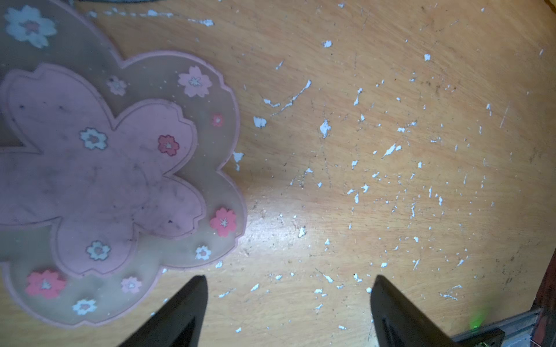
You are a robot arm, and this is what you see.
Q: In your own frame, how far and which ways do you need to move to touch the pink blossom coaster at (105,174)? Tell me briefly.
A: It needs 9.3 centimeters left, 4.1 centimeters up and 2.9 centimeters forward.
